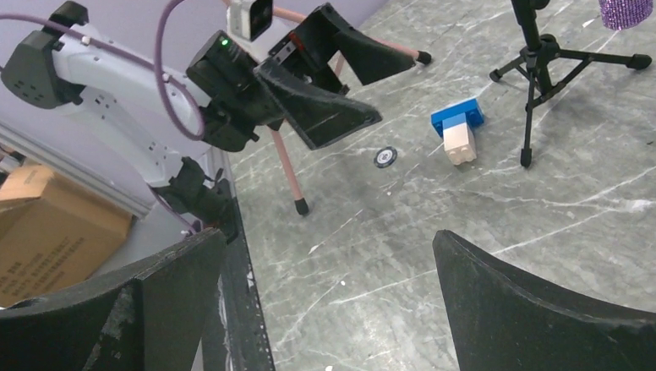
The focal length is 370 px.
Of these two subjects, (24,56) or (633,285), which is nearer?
(633,285)

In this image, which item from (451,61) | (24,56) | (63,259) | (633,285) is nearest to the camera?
(633,285)

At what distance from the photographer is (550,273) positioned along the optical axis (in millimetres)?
343

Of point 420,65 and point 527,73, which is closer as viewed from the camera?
point 527,73

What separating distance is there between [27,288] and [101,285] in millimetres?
1157

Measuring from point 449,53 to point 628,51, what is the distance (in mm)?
263

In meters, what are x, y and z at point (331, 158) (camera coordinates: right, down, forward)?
(0.007, -0.048, 0.661)

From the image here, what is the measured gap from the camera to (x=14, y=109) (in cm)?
81.6

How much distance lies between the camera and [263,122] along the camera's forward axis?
1.536 feet

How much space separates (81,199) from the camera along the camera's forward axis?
3.027ft

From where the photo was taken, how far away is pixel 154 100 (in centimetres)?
47.2

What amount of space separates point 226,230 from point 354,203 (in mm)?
284

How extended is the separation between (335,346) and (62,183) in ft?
2.706

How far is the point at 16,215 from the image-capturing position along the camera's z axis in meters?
0.852

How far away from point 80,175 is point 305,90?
817 millimetres

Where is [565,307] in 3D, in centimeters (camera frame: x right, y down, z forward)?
(4.6, 2.3, 6.8)

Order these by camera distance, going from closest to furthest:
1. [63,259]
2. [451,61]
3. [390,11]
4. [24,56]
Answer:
[24,56]
[451,61]
[390,11]
[63,259]

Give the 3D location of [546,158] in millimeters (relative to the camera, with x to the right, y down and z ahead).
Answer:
(253, -31, 414)

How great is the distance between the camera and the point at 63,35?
1.463 ft

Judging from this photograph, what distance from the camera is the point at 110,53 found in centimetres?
45.7

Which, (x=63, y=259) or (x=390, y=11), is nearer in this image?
(x=390, y=11)

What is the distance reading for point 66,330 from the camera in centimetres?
6.7

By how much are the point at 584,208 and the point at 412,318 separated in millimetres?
212
